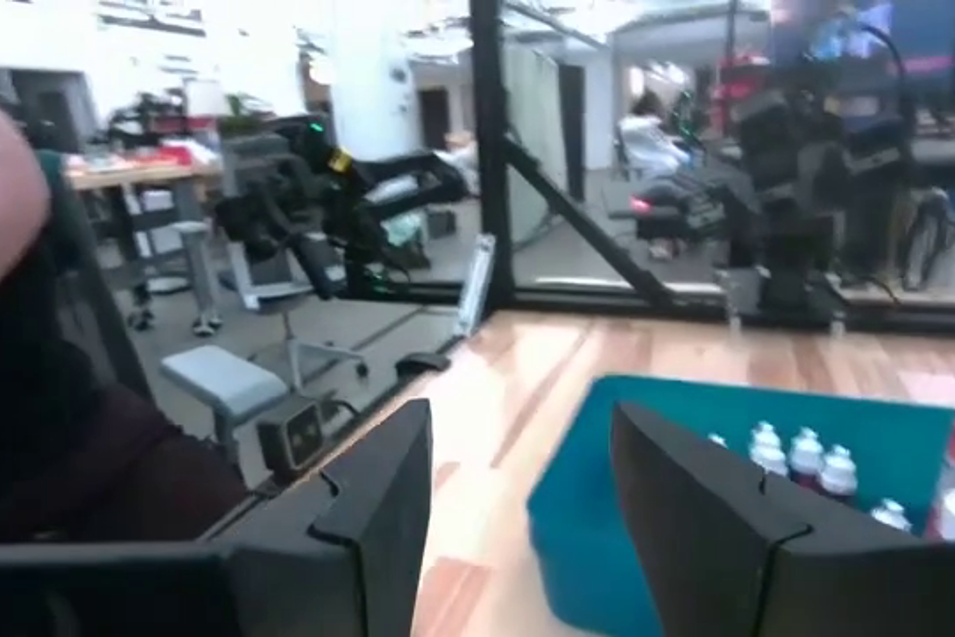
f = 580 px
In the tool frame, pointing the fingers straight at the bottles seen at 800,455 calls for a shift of 20.4 cm to the right and 15.5 cm down.
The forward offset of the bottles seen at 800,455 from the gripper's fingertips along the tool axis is 21.9 cm.
